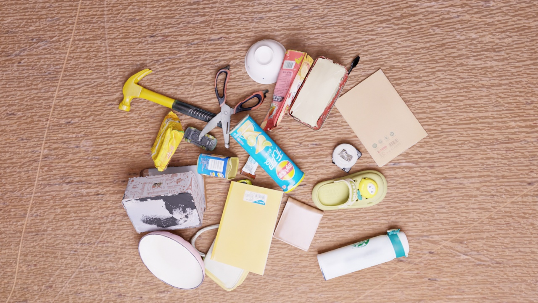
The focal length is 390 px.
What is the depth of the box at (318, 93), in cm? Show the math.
Edge pixels: (334, 62), (302, 123)
True size parallel to the image plane ≈ 17.3 cm
Size in the image = √((334 − 302)² + (123 − 62)²) = 69 px
Distance = focal length × true size ÷ size in the image = 390 × 17.3 ÷ 69 = 97.8 cm
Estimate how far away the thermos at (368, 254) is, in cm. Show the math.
Edge pixels: (319, 266), (407, 239)
True size parallel to the image plane ≈ 23.1 cm
Size in the image = √((407 − 319)² + (266 − 239)²) = 92 px
Distance = focal length × true size ÷ size in the image = 390 × 23.1 ÷ 92 = 97.9 cm
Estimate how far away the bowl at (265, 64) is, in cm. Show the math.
Edge pixels: (265, 39), (265, 84)
True size parallel to the image plane ≈ 11.5 cm
Size in the image = 84 − 39 = 45 px
Distance = focal length × true size ÷ size in the image = 390 × 11.5 ÷ 45 = 99.7 cm
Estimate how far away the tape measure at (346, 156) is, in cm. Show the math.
Edge pixels: (352, 145), (337, 165)
True size parallel to the image plane ≈ 6.5 cm
Size in the image = √((352 − 337)² + (165 − 145)²) = 25 px
Distance = focal length × true size ÷ size in the image = 390 × 6.5 ÷ 25 = 101.4 cm
